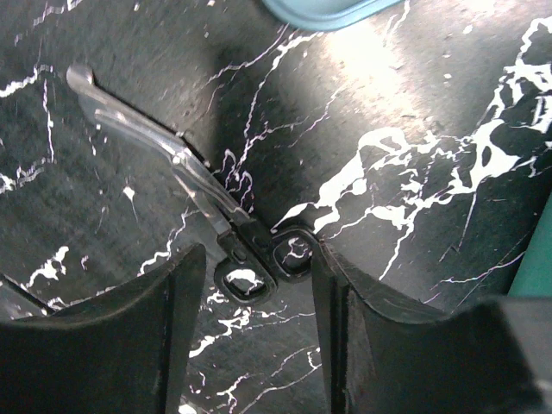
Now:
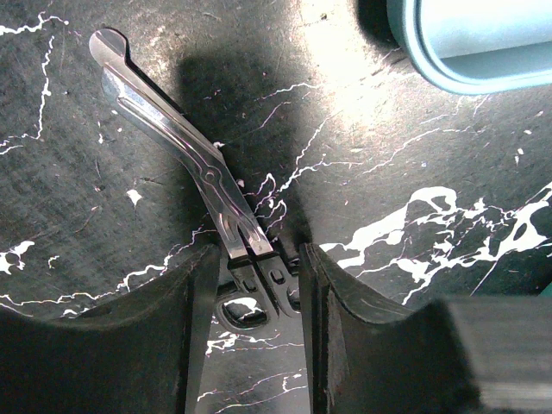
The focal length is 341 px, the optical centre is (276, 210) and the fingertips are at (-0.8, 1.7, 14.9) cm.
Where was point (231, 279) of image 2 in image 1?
[225, 253]
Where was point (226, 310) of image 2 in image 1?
[231, 286]
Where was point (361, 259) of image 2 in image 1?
[336, 214]
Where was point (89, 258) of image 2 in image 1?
[109, 254]
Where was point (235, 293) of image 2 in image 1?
[231, 266]
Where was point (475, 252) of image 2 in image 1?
[447, 186]
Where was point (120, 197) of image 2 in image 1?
[119, 196]
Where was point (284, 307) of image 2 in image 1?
[279, 273]
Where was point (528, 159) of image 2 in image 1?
[459, 82]
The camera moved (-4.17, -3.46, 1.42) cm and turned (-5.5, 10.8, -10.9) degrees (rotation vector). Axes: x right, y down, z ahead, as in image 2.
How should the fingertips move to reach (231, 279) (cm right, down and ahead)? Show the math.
Same point in image 1: (225, 253)
Lens distortion: small
Without the rotation = (225, 253) rotated by (5.5, -10.8, 10.9) degrees = (153, 204)
Parallax in x = 153 − 231 = -78 px
Pixels from centre = 153 − 276 = -123 px
Depth = (focal length × move right − pixels from centre × move ahead) / parallax = (341 × (-4.17) − (-123) × 1.42) / (-78) = (-1421.97 − (-174.66)) / (-78) = -1247.31 / (-78) = 16.0 cm
Right of the camera = (x − centre x) × depth / focal length = (231 − 276) × 16.0 / 341 = -2.1 cm
Down from the camera = (y − centre y) × depth / focal length = (279 − 210) × 16.0 / 341 = 3.2 cm
Offset = (right, down, depth) − fingertips = (-2.1, 3.2, 16.0) − (-0.8, 1.7, 14.9) = (-1.3, 1.5, 1.1) cm
If I closed now, would that point be between the fingertips? maybe
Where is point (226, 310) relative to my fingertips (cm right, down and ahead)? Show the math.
Same point in image 1: (231, 286)
Lens distortion: small
Without the rotation = (231, 286) rotated by (5.5, -10.8, 10.9) degrees = (154, 239)
Parallax in x = 154 − 226 = -72 px
Pixels from centre = 154 − 276 = -122 px
Depth = (focal length × move right − pixels from centre × move ahead) / parallax = (341 × (-4.17) − (-122) × 1.42) / (-72) = (-1421.97 − (-173.24)) / (-72) = -1248.73 / (-72) = 17.3 cm
Right of the camera = (x − centre x) × depth / focal length = (226 − 276) × 17.3 / 341 = -2.5 cm
Down from the camera = (y − centre y) × depth / focal length = (310 − 210) × 17.3 / 341 = 5.1 cm
Offset = (right, down, depth) − fingertips = (-2.5, 5.1, 17.3) − (-0.8, 1.7, 14.9) = (-1.7, 3.4, 2.4) cm
If I closed now, would that point be between the fingertips? no
